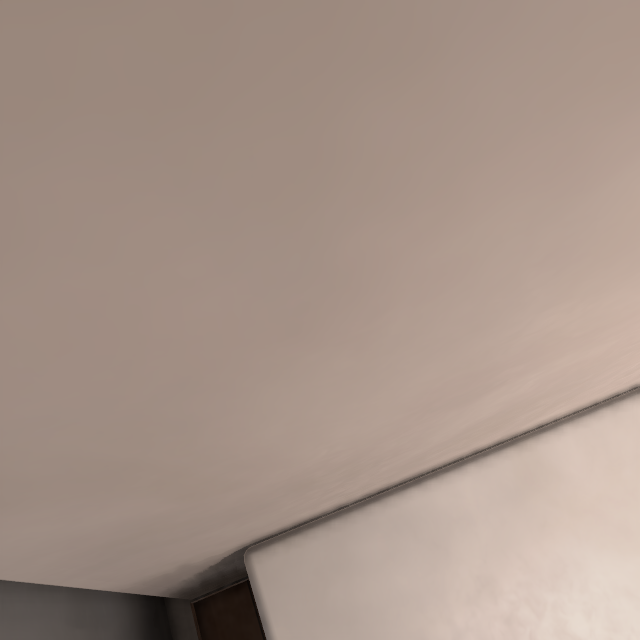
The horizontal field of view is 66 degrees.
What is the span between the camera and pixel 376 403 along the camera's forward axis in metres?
0.405

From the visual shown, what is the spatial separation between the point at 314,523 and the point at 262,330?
0.768m

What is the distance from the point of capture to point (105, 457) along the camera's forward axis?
0.283m

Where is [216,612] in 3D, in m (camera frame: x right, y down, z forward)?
(-0.331, 0.936, 1.576)

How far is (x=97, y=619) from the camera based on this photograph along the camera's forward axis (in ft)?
2.876

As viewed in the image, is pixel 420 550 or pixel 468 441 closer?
pixel 468 441

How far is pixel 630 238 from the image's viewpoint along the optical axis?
30.4cm

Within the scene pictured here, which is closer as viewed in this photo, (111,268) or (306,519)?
(111,268)

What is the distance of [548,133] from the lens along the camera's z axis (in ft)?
0.592

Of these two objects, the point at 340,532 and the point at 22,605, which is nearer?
the point at 22,605

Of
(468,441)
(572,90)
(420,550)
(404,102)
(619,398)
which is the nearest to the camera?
(404,102)

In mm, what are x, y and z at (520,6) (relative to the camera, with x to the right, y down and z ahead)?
(52, -82, 129)

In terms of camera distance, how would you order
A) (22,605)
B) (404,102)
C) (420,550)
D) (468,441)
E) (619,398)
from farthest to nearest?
(619,398) → (420,550) → (468,441) → (22,605) → (404,102)

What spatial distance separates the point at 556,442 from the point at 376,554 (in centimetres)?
44.3

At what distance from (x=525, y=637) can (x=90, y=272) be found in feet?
3.192

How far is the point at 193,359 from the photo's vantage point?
22.4 cm

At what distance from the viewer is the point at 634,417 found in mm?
1062

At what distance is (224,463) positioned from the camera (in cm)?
38.6

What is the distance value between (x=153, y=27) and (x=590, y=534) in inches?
43.14

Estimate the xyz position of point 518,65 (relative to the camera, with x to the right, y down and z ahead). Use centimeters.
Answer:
(5.9, -7.6, 14.6)

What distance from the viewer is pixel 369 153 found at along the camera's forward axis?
0.154m

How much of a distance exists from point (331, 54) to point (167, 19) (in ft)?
0.130

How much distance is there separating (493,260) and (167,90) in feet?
0.628
